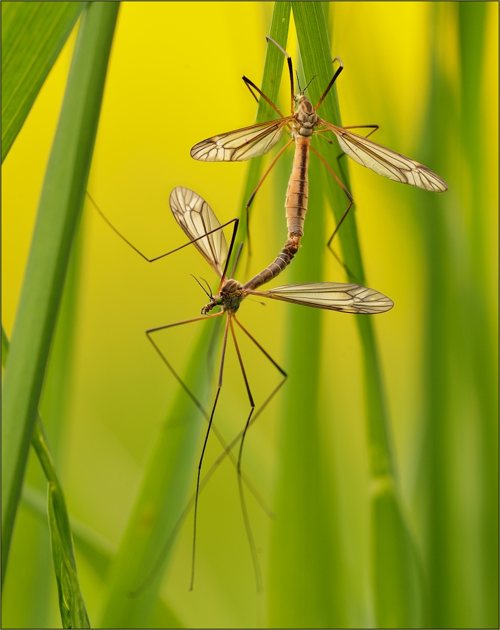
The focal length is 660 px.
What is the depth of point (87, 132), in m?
0.059
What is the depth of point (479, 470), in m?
0.078
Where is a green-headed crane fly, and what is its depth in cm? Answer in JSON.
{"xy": [302, 139], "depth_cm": 7.4}
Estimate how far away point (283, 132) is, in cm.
7.8
